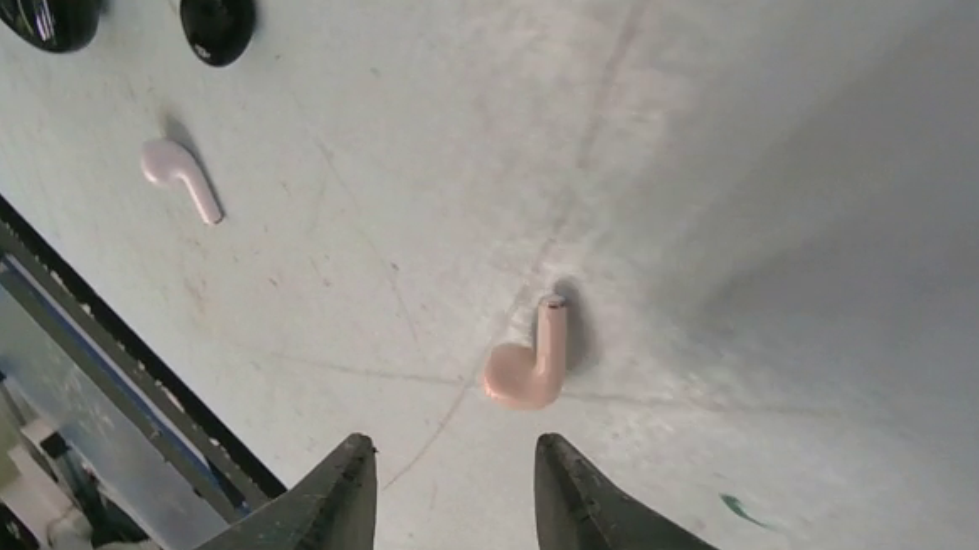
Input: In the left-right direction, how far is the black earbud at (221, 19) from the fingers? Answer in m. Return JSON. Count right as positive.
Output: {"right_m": -0.052}
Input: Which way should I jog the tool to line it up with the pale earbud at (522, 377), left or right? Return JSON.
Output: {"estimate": "right"}
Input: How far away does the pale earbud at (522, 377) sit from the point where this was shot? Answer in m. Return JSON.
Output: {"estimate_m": 0.174}
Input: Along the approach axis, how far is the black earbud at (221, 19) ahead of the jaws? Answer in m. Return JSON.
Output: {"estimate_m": 0.081}
